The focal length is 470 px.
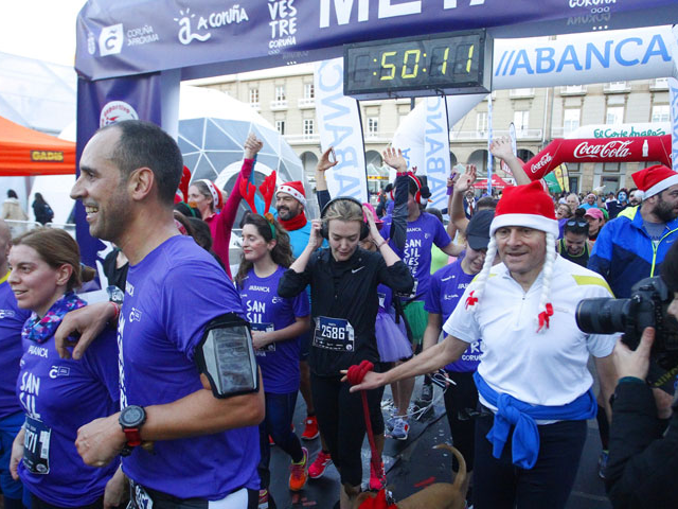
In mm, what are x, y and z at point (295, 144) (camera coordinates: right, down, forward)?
(-4419, -11008, 47555)

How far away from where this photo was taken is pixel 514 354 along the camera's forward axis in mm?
2064

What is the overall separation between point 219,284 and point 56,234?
1301 millimetres

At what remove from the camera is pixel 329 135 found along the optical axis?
559cm

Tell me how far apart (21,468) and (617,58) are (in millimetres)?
8890

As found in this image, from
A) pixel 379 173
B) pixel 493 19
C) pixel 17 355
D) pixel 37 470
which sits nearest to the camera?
pixel 37 470

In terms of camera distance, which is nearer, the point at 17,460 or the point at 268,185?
the point at 17,460

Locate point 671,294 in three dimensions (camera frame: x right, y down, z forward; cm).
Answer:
(91, 11, 131)

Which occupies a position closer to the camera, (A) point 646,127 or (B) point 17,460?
(B) point 17,460

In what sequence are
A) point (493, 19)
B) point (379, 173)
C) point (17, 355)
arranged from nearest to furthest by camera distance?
point (17, 355)
point (493, 19)
point (379, 173)

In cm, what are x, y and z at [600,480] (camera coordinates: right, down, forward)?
(195, 169, 355)

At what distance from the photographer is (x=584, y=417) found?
6.74ft

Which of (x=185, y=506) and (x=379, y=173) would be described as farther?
(x=379, y=173)

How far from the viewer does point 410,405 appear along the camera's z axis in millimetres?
4886

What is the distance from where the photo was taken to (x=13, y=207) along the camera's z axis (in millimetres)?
13851

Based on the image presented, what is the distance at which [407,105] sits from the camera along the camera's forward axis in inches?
1770

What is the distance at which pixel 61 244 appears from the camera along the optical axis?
2.14 m

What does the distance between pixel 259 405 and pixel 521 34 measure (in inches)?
125

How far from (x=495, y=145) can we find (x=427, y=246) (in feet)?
5.28

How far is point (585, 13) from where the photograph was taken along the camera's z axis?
2.94 m

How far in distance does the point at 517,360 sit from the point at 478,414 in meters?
0.38

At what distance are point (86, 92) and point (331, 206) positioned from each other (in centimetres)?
346

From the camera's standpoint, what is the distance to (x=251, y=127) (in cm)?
1797
